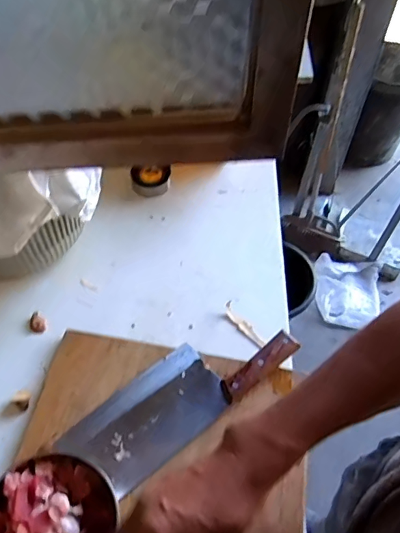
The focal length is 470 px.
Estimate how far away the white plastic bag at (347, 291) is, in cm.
159.1
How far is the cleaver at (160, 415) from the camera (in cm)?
57.9
